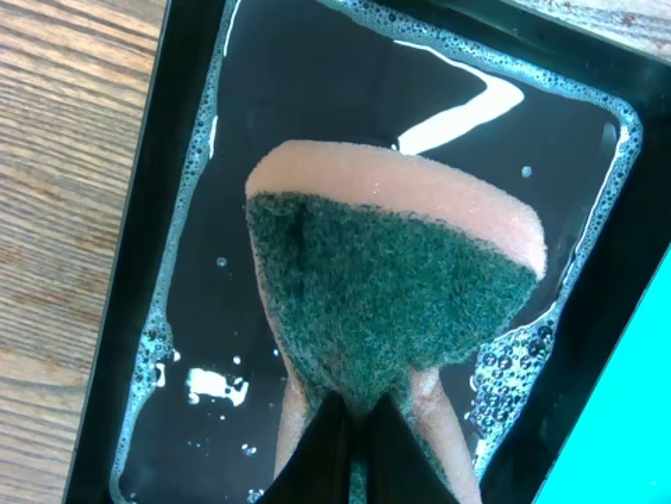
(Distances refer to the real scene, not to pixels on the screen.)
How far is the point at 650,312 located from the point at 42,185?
10.91 inches

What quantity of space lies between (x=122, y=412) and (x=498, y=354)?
17.5cm

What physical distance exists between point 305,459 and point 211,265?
14.5 centimetres

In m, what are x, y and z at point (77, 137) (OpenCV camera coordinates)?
(-0.107, -0.047, 0.193)

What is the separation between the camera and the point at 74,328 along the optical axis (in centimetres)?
21.5

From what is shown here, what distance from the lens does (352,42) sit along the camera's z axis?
175 mm

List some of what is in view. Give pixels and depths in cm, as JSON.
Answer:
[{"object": "sponge", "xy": [397, 293], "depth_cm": 8.8}]

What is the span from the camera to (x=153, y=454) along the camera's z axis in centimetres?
22.3

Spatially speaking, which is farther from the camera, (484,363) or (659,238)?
(484,363)

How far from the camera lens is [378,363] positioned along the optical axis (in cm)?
8.7

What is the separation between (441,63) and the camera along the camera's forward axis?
0.18 meters

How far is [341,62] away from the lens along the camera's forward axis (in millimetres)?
177

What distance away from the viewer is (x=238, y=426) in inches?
8.64

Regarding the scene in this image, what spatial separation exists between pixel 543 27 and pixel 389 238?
4.47 inches

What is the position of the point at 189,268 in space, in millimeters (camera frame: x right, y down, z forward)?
(-63, 7, 199)

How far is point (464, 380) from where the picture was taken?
21.0cm

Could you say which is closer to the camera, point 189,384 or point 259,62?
point 259,62

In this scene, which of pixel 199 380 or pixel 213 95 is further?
pixel 199 380
